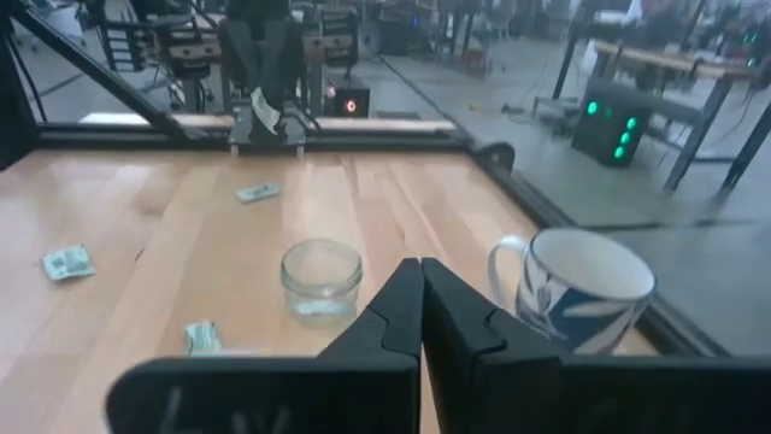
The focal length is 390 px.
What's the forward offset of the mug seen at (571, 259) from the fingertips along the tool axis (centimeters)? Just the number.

17.9

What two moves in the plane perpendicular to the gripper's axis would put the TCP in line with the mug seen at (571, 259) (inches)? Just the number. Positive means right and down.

5.3, 3.3

